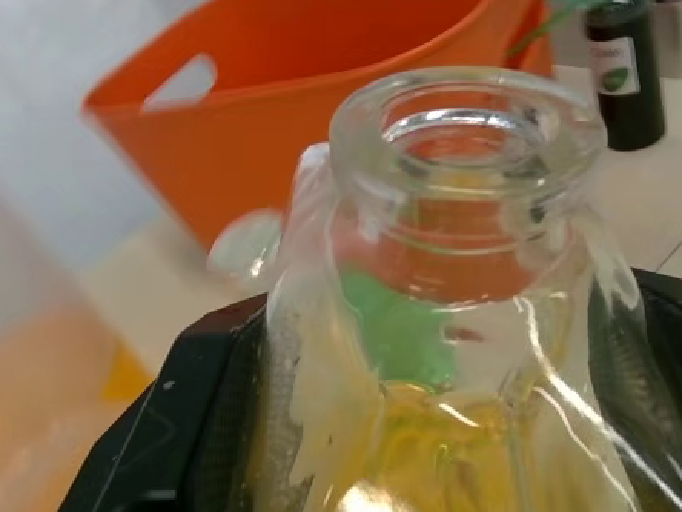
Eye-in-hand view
**Estimate depth: point 260,372. (Unit: inches) Digits only.**
3.0

**Say the depth of point 225,425. (Unit: inches) Digits only.**
2.6

**Which one's further back, point 473,40 or point 206,445?**
point 473,40

